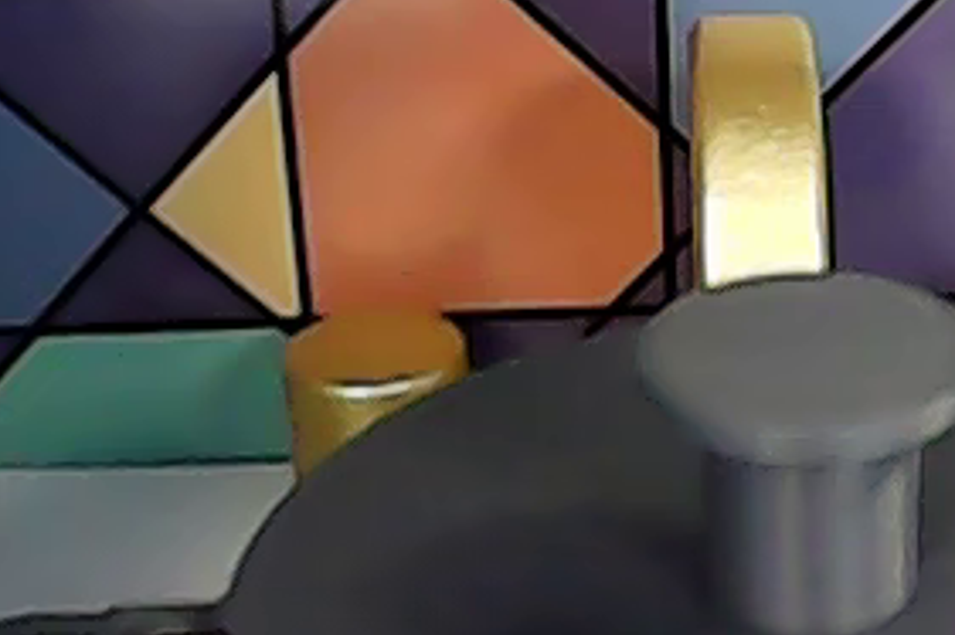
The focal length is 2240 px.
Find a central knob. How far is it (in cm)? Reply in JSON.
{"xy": [817, 432], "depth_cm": 15.2}
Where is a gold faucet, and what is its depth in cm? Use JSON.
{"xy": [756, 147], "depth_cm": 25.8}
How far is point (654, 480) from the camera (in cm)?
18.4
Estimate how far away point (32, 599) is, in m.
0.312
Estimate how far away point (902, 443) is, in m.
0.154
